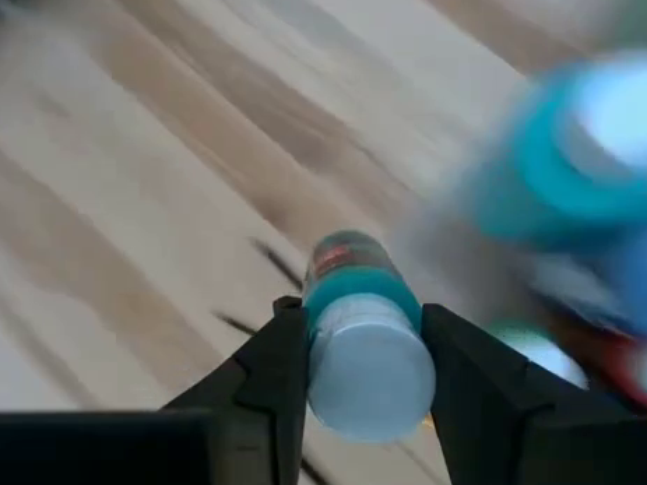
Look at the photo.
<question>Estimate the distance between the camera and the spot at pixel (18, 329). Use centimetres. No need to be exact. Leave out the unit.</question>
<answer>34</answer>
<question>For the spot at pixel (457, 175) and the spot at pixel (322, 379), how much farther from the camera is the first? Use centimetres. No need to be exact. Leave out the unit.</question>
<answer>19</answer>
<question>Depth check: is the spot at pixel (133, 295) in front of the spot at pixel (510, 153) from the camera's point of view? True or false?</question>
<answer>false</answer>
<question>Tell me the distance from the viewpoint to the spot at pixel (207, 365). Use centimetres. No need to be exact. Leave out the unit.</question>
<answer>31</answer>
